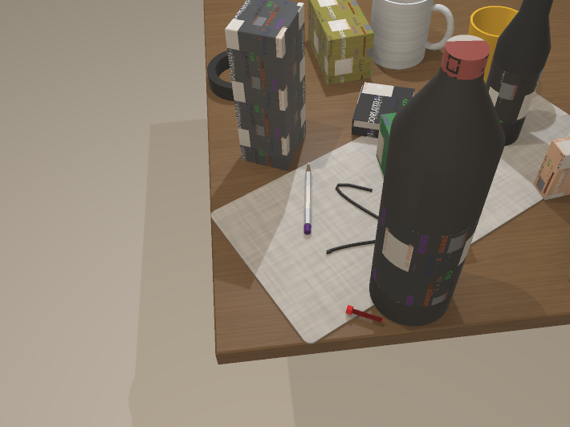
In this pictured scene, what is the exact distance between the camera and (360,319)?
24.45 inches

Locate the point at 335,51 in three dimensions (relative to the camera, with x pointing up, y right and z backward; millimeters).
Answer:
(231, 73, -830)

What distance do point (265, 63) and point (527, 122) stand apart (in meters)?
0.39

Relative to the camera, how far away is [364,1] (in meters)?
1.02

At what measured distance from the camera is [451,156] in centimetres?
42.6

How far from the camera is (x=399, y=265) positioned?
0.54m

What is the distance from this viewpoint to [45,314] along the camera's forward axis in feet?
4.76

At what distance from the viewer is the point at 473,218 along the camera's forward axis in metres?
0.49

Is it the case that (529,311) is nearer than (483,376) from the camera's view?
Yes

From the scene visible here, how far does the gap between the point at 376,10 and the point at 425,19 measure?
73 millimetres

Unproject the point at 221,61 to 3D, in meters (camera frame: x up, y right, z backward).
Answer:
(0.234, -0.097, -0.891)

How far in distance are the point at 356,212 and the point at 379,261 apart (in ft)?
0.49

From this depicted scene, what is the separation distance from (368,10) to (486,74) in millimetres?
290

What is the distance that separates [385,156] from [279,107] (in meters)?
0.15

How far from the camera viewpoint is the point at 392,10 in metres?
0.82

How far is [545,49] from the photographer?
2.188 ft

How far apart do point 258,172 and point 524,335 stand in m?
0.91

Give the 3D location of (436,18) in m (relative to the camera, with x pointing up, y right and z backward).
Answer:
(0.326, 0.253, -0.975)

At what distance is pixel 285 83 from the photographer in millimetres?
660
